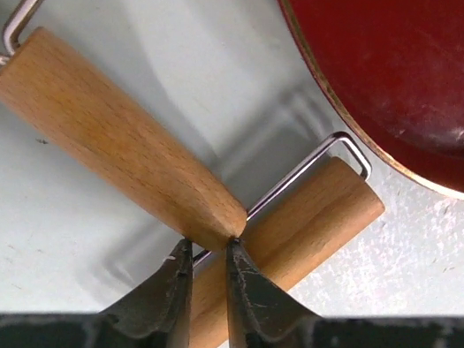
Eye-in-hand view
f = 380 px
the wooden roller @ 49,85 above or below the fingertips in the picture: above
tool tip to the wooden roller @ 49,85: 0.08 m
